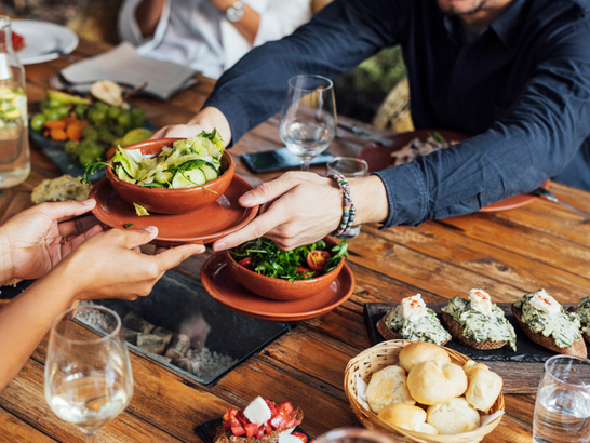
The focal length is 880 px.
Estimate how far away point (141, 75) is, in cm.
157.5
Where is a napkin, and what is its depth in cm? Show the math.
Location: (128, 72)
Endpoints: (54, 76), (195, 75)
Size in the image = √((195 - 54)² + (76 - 75)²) = 141 px
Physical size ≈ 25.2 cm
Distance = focal length · physical size / size in the image = 880 · 25.2 / 141 = 157.3 cm
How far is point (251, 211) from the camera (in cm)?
98.3
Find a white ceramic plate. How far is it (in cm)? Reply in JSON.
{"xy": [34, 40], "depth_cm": 171.6}
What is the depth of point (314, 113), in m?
1.143
